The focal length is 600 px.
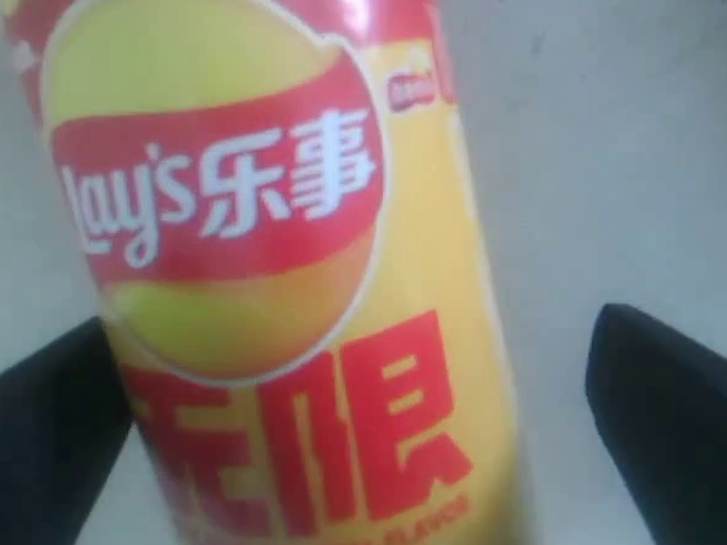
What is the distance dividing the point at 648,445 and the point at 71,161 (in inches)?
3.47

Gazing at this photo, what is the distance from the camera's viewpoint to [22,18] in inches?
2.84

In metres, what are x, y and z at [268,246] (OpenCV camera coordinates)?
(-0.012, -0.003, 0.073)

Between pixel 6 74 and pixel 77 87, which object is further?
pixel 6 74

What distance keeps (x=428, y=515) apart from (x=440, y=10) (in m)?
0.110

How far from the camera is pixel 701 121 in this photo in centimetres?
15.0

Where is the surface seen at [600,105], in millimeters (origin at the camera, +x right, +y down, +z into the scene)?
(58, -41, 147)

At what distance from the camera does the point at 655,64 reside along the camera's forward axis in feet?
0.480

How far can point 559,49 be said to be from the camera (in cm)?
14.4

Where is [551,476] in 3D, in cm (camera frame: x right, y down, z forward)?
(5.0, 5.4, 16.5)

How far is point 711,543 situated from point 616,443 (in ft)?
0.073

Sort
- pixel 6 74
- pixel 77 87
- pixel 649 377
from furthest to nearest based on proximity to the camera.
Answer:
pixel 6 74 > pixel 649 377 > pixel 77 87

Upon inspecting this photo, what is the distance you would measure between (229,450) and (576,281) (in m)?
0.107

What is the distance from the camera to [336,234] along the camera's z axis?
75 millimetres

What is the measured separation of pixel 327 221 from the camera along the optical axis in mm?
74

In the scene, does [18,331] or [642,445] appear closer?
[642,445]

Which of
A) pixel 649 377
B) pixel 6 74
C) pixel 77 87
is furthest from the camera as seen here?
pixel 6 74

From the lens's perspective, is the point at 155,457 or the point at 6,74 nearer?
the point at 155,457

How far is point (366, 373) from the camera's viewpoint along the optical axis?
78 mm

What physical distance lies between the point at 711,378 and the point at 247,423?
2.49 inches

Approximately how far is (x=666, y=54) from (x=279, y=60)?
0.116 metres

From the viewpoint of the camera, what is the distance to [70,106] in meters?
0.073

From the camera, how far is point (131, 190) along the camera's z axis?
0.239 ft
